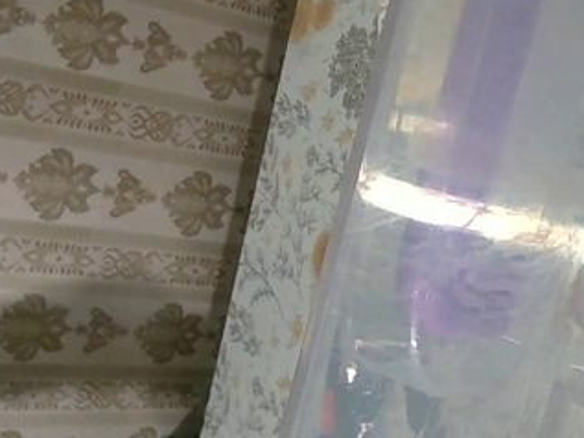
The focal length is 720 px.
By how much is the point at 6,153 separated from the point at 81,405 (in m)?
0.266

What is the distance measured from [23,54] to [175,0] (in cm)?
14.3

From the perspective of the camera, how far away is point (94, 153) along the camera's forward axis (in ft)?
2.217

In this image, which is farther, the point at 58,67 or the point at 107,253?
the point at 107,253

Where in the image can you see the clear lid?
[522,221]

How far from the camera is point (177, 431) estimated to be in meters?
0.797

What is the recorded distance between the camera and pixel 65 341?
71.3cm

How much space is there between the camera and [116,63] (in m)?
0.661

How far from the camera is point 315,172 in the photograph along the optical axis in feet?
1.875

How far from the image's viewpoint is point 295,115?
0.611 meters

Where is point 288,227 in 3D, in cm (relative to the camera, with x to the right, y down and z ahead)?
(-0.2, 0.7, 60.3)

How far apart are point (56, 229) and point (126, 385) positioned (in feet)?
0.606

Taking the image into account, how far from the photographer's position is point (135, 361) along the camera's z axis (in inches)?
29.61

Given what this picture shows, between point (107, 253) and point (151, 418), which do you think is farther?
point (151, 418)

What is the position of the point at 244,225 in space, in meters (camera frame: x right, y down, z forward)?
(-0.049, 0.006, 0.763)

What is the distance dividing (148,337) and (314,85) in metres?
0.326

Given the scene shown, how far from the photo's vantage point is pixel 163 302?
74.7 centimetres
